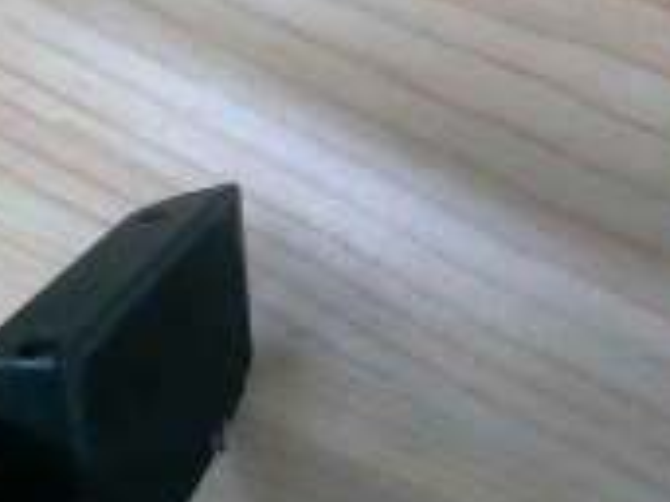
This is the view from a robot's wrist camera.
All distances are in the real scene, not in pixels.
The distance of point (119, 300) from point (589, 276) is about 60 millimeters.
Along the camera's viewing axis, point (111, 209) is 122 millimeters out.
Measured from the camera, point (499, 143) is 115 millimeters away.
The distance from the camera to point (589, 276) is 105 millimeters.
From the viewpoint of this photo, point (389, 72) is 123 millimeters away.
